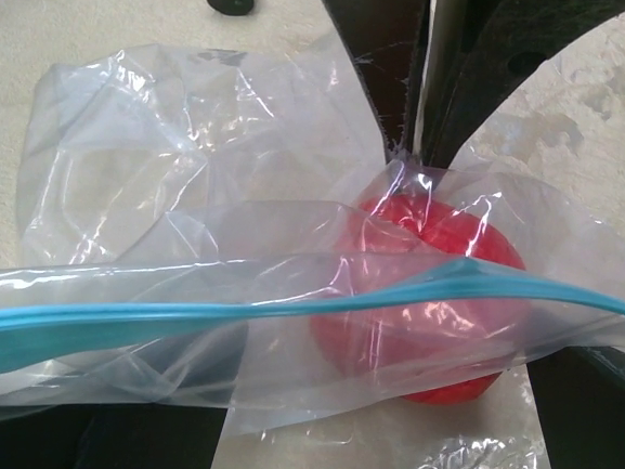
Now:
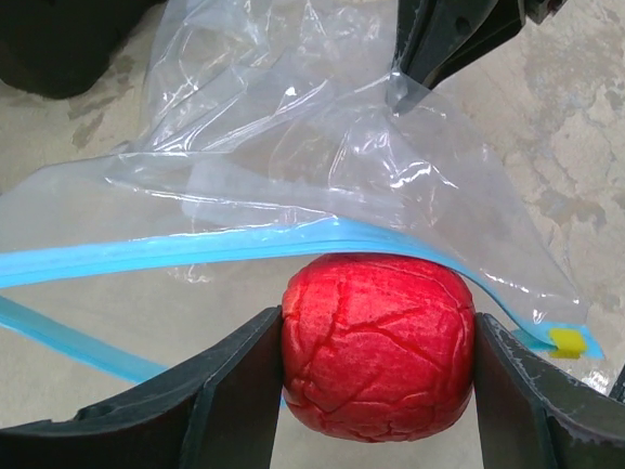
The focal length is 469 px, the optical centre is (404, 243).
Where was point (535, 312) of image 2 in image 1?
hidden
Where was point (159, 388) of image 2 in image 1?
on the gripper
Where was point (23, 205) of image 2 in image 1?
out of view
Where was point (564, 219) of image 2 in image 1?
[529, 150]
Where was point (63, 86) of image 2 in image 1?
out of view
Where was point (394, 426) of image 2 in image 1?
moved
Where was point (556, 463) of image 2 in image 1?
on the gripper
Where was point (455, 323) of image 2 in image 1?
moved
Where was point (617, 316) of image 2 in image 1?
out of view
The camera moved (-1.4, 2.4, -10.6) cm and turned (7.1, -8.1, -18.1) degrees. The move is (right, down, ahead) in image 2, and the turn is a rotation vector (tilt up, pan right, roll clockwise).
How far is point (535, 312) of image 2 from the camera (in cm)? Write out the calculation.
Same point in image 1: hidden, so can't triangulate
Depth by eye: about 27.1 cm
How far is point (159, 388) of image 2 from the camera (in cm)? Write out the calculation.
Same point in image 1: it moves with the camera, so can't triangulate
Depth by eye: about 8.4 cm
